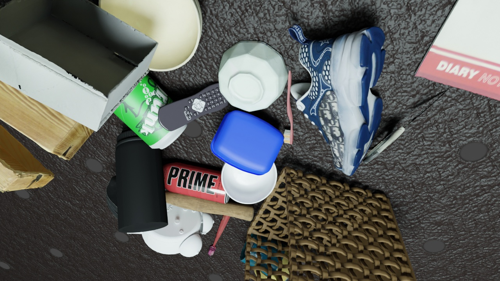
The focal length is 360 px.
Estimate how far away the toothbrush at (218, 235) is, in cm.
85.1
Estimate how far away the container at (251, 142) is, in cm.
62.0
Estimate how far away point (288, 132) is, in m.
0.578
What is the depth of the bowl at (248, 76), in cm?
57.5
